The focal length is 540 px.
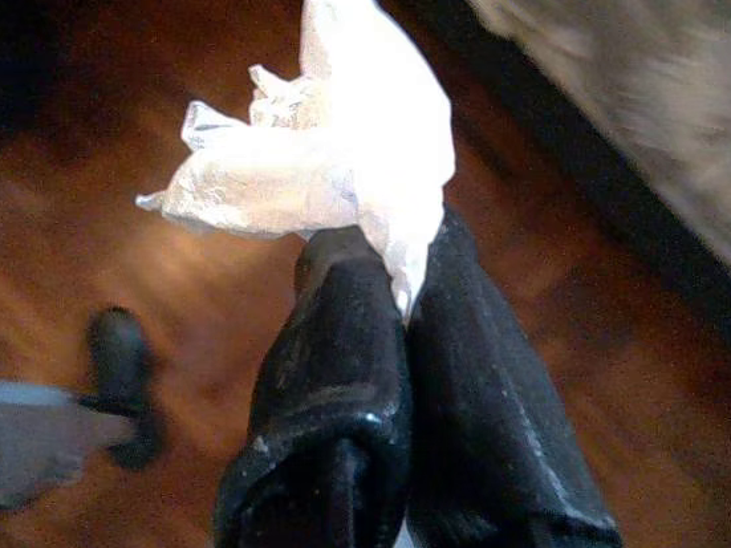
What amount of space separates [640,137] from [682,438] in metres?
0.634

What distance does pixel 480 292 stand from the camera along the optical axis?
0.064 meters

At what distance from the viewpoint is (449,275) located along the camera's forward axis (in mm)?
65

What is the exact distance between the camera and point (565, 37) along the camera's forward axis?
0.380 m

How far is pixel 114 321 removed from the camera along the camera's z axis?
0.620 metres

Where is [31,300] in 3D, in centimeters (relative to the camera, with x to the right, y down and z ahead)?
(-40.5, 3.2, 64.7)

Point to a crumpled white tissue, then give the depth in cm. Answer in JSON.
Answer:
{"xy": [328, 155], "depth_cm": 8.1}

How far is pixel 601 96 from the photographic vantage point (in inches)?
15.61

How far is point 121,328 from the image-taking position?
61.9 cm

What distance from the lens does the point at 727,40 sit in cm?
29.4

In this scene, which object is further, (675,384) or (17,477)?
(675,384)

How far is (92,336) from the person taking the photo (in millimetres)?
631

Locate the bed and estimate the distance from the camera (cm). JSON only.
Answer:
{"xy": [666, 78], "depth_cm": 34.1}

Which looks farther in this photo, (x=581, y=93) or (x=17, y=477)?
(x=581, y=93)

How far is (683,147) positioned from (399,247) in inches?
15.40

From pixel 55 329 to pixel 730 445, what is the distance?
99.1 centimetres

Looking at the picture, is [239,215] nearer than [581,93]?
Yes

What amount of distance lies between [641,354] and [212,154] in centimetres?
87.2

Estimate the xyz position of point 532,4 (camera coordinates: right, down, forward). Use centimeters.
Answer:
(12.1, -19.5, 38.1)
